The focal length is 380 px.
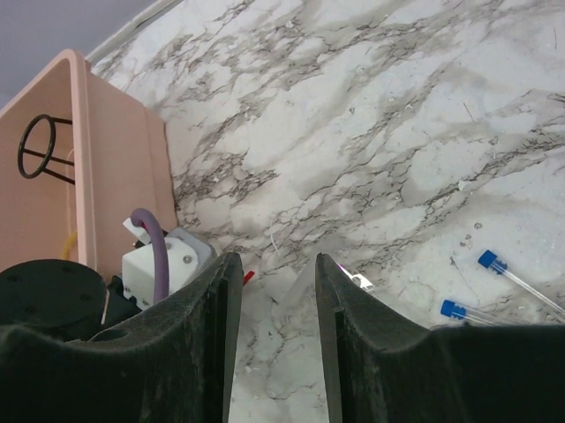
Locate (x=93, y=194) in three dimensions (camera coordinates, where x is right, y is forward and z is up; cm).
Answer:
(-18.4, 37.5, 1.7)

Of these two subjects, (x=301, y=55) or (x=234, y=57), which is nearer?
(x=301, y=55)

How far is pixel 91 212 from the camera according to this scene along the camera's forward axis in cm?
36.3

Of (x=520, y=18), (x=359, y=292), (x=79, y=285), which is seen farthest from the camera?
(x=520, y=18)

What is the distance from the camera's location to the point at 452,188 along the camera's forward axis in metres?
0.323

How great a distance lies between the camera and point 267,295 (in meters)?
0.404

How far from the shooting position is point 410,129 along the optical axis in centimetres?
35.3

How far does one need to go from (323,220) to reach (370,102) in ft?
0.415

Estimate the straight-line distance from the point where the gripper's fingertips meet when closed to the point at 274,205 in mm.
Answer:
272

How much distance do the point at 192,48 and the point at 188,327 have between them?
0.543 meters

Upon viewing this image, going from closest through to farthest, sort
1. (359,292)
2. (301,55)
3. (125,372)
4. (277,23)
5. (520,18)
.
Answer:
(125,372) < (359,292) < (520,18) < (301,55) < (277,23)

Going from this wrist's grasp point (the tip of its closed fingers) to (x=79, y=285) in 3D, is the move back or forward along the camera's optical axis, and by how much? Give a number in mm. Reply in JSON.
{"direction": "forward", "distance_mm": 74}

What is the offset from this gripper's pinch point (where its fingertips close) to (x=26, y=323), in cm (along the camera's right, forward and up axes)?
(-12.5, 4.0, -3.6)

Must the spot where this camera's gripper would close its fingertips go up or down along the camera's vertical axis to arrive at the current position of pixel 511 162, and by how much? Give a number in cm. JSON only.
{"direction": "up", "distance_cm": 5.9}

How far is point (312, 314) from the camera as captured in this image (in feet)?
1.223

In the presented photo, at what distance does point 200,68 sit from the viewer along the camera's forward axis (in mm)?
528

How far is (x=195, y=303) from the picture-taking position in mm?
93

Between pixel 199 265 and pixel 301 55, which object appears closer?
pixel 199 265

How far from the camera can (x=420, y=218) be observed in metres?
0.333

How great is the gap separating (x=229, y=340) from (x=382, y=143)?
288 mm

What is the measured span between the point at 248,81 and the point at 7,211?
35.1cm

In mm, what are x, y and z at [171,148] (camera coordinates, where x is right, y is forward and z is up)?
(-152, 529, 87)

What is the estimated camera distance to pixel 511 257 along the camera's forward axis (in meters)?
0.291

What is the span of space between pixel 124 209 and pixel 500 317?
36.6 cm

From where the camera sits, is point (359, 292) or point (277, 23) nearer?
point (359, 292)

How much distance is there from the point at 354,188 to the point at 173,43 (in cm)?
38.2

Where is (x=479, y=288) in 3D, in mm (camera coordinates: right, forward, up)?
(157, 299, -61)
